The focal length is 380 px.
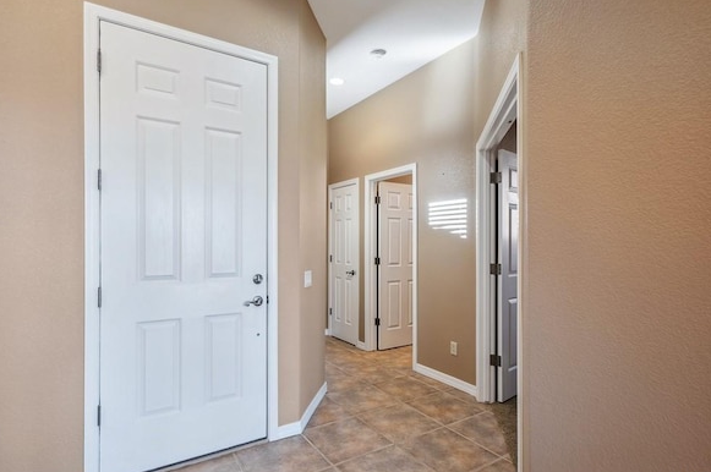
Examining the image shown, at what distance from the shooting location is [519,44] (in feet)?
5.68

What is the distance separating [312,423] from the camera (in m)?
2.60

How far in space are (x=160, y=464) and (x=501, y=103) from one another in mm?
2695

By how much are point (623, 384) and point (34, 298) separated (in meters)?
2.42

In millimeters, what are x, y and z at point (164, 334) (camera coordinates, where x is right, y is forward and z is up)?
(-1035, 2032, -534)

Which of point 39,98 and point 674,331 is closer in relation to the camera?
point 674,331

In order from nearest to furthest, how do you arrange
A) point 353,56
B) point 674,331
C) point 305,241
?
point 674,331
point 305,241
point 353,56

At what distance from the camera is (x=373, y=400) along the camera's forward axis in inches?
120

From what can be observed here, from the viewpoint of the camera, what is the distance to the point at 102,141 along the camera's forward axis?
1862mm

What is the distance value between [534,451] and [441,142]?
2648mm

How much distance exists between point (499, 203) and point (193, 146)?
2280 millimetres

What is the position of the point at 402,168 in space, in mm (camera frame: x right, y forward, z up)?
(484, 3968, 709)

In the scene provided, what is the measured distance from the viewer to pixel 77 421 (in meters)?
1.80

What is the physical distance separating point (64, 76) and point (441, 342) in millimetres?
3287

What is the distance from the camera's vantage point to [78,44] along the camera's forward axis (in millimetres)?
1797

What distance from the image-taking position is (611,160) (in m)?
1.31

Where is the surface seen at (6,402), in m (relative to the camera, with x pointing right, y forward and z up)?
(-1.57, 1.67, -0.75)

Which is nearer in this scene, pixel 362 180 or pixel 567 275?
pixel 567 275

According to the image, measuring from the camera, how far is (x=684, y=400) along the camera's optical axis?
1.17 meters

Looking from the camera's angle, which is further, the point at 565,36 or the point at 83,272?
the point at 83,272

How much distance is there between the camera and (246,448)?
7.38 ft

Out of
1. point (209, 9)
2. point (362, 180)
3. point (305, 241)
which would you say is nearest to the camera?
point (209, 9)

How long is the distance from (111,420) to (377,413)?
5.58 feet
